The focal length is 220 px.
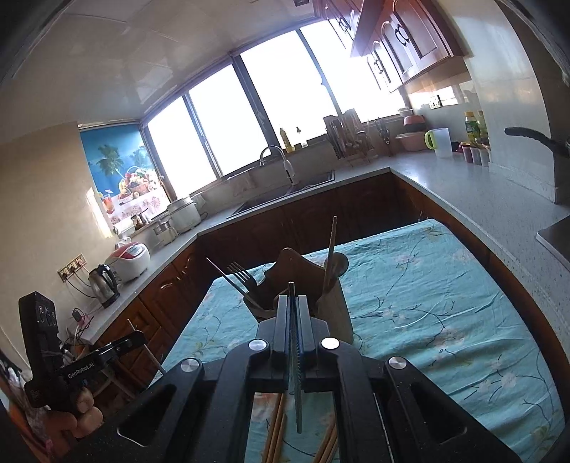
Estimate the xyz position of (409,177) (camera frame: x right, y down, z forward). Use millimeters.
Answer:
(523, -292, 824)

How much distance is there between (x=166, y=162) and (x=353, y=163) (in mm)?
2017

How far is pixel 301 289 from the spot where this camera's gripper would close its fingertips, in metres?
0.212

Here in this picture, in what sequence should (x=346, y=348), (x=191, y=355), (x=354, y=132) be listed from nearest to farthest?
(x=346, y=348) < (x=191, y=355) < (x=354, y=132)

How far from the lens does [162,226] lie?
171.9 cm

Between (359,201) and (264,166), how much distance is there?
935mm

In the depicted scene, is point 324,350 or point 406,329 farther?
point 406,329

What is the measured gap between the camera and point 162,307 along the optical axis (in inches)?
43.60

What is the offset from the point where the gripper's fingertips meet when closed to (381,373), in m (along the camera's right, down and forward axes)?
(0.030, 0.007, -0.069)

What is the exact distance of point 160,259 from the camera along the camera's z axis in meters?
1.328

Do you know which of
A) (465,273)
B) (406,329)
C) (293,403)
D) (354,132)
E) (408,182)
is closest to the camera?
(293,403)

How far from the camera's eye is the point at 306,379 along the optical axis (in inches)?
2.52

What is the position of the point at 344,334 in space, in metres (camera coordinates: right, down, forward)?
(0.086, 0.141, 0.316)

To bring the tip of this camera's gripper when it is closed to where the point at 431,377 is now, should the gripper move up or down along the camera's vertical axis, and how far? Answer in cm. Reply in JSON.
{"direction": "down", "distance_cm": 14.9}

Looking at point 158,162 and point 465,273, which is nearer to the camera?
point 465,273

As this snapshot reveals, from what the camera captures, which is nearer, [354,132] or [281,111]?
[354,132]

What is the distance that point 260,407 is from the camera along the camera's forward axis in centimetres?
28.1

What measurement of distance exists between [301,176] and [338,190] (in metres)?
0.575

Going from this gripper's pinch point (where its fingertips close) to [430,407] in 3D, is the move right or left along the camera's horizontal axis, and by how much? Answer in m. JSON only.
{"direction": "right", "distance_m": 0.041}

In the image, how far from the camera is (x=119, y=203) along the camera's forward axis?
1553 millimetres

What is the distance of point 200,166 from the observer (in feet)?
6.846

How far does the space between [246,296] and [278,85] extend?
1.991 metres

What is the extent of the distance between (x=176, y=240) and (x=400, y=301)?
175.4 centimetres

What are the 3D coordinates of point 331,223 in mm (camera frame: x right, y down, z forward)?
(263, -129, 1355)

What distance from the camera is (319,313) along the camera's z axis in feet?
0.872

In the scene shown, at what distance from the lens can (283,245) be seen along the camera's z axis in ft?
4.885

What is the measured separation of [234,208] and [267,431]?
1.738 metres
